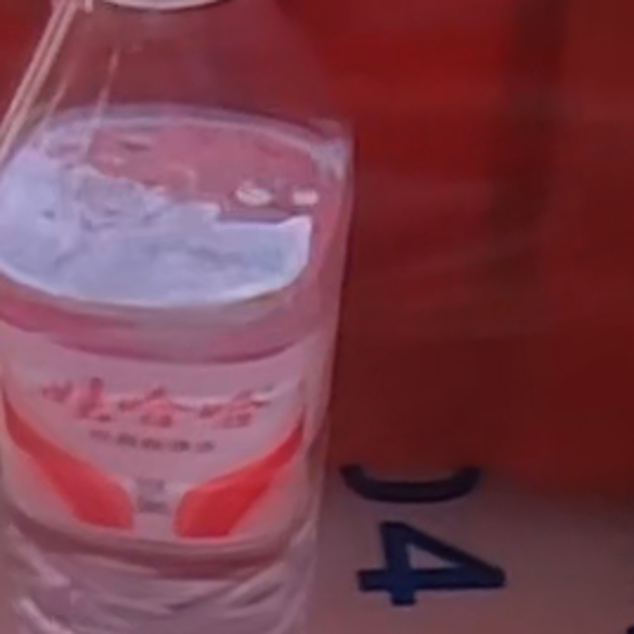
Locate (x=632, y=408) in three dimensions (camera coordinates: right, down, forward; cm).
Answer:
(7.6, 2.2, 37.0)

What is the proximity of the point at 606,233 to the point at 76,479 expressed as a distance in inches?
5.90

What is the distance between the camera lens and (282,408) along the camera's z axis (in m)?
0.246

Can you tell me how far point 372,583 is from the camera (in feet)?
1.279

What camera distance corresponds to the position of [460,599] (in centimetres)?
39.0

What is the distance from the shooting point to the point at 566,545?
40.7 cm

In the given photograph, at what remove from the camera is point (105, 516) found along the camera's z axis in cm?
26.3

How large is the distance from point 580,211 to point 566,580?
0.104 m

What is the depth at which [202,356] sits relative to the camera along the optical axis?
0.241 m

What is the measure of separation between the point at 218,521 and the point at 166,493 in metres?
0.013

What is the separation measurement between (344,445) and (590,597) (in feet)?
0.257

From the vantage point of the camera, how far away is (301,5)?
0.325 metres

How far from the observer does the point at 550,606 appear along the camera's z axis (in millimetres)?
390

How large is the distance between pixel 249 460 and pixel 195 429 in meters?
0.013

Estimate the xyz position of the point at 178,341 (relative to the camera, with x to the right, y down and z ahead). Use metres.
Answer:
(-0.022, 0.004, 0.241)

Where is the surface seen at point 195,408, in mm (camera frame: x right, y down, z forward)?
(-20, 15, 242)

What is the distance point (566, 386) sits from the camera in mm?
367
